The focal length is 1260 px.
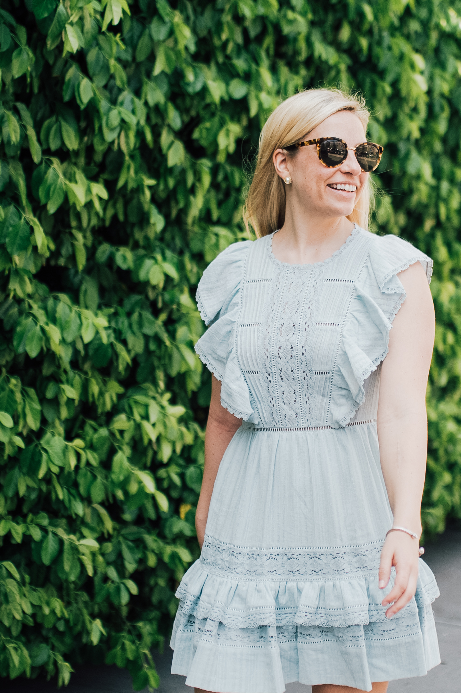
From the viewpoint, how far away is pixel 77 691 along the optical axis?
15.6 ft

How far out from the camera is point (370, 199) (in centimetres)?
289

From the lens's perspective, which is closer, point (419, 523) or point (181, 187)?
point (419, 523)

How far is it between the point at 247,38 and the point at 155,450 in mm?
1539

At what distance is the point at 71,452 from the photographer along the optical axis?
390cm

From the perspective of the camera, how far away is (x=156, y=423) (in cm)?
415

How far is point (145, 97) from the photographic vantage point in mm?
4015

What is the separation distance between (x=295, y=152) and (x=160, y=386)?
66.1 inches

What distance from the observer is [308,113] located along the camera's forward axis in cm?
272

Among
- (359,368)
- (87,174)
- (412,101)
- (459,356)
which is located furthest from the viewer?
(459,356)

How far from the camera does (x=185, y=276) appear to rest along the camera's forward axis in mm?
4306

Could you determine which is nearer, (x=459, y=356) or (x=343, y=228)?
(x=343, y=228)

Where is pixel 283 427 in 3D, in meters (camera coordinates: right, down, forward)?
(0.11, 0.17, 2.66)

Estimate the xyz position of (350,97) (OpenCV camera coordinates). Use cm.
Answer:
(27, -56, 281)

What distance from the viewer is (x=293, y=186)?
8.97ft

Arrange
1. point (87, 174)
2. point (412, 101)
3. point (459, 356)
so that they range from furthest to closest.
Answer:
point (459, 356)
point (412, 101)
point (87, 174)

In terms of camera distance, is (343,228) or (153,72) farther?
(153,72)

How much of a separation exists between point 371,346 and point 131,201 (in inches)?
66.4

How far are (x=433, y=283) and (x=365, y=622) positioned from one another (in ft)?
11.8

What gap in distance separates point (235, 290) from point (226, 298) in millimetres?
30

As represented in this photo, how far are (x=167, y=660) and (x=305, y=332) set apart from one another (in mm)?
2871

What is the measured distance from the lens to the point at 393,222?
5708 mm

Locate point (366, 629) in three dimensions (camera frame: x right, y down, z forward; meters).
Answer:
(0.29, 0.59, 2.64)
